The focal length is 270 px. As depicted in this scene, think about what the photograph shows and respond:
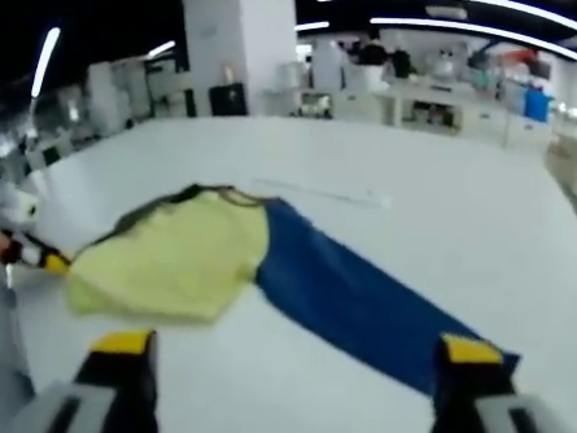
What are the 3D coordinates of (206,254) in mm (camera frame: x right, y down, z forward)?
(-117, 55, 376)

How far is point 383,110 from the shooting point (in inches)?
97.36

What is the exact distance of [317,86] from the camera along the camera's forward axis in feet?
7.90

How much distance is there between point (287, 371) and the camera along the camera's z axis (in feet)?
0.74

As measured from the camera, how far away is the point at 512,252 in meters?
0.30

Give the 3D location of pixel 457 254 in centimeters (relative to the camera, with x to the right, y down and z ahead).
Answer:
(23.3, 5.4, 32.3)

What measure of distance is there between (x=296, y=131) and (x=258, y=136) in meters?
0.13

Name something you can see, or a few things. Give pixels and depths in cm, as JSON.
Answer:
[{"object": "thin pale strip", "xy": [327, 191], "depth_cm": 51.6}]

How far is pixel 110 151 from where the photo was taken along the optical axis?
113.7 cm

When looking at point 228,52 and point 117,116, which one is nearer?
point 228,52

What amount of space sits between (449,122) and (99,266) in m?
4.91

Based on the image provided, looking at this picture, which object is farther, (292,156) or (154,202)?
(292,156)

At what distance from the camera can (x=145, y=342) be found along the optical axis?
87 mm

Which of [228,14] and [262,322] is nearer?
[262,322]

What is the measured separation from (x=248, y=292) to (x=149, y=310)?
0.13 metres

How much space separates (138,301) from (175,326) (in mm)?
62

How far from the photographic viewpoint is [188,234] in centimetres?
42.8

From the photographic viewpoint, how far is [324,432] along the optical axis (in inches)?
6.72
